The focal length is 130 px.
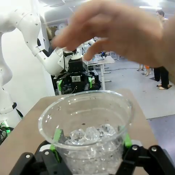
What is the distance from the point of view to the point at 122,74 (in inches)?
164.59

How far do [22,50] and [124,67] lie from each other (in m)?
4.386

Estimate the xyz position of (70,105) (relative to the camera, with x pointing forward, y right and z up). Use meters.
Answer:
(0.154, -0.020, -0.021)

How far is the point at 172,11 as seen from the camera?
4011 millimetres

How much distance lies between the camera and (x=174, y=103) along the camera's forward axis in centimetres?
216.5

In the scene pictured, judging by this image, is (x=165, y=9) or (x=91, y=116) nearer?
(x=91, y=116)

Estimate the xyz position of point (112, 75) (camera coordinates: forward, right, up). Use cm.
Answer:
(428.4, 83.4, 40.8)

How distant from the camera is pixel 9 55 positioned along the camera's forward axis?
1578 mm

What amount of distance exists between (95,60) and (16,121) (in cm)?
226.7

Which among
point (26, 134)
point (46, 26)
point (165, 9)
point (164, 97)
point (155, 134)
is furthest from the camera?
point (46, 26)

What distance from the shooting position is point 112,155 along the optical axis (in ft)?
0.312

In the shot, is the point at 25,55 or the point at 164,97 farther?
the point at 164,97

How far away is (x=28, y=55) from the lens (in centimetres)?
157.6

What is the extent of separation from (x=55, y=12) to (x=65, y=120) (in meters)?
4.807

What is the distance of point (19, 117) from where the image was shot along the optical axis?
0.747 metres

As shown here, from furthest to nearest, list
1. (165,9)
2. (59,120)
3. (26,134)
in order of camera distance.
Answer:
1. (165,9)
2. (26,134)
3. (59,120)

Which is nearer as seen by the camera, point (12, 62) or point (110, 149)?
point (110, 149)

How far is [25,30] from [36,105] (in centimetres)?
43.6

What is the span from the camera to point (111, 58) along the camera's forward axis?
285.2cm

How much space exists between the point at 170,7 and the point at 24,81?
5622 millimetres

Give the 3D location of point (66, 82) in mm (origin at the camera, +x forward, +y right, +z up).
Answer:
(429, -69, 17)

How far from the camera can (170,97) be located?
239.7 cm

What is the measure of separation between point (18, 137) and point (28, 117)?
0.518ft
